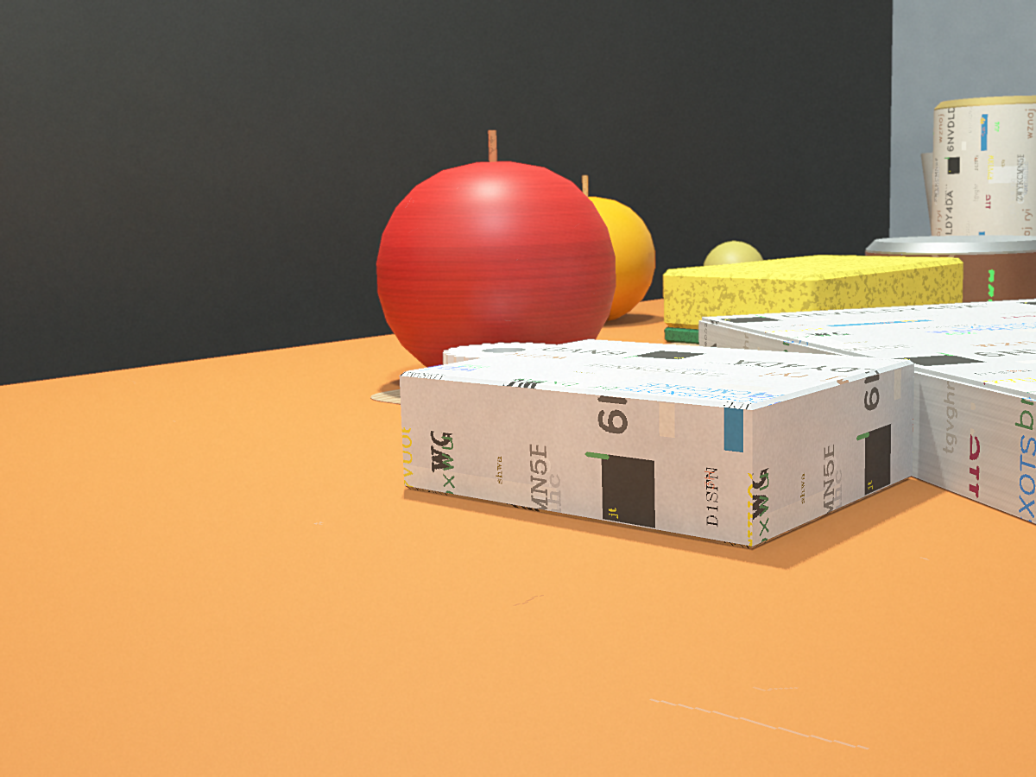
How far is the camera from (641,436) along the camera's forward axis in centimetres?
23.6

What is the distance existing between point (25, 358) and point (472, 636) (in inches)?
20.48

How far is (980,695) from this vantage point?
158mm

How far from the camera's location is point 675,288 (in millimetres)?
520

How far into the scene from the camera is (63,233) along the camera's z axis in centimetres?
65.3

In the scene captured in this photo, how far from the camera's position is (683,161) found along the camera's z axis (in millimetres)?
1027

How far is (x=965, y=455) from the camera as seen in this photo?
0.26m

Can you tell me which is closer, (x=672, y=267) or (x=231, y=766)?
(x=231, y=766)

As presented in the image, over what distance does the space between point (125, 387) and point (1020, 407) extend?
31.0 cm

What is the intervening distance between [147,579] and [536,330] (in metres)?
0.20

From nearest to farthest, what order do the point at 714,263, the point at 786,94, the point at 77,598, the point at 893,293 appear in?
the point at 77,598, the point at 893,293, the point at 714,263, the point at 786,94

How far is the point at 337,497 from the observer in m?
0.27

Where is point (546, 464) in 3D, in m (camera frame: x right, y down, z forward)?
(0.006, 0.015, 0.251)

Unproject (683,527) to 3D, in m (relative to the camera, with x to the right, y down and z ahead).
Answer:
(0.030, 0.025, 0.232)

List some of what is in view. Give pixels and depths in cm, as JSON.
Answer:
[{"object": "can", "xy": [984, 167], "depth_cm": 76.4}]

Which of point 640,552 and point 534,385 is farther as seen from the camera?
point 534,385

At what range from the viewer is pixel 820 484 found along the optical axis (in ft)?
0.79

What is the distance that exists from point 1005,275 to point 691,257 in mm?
495
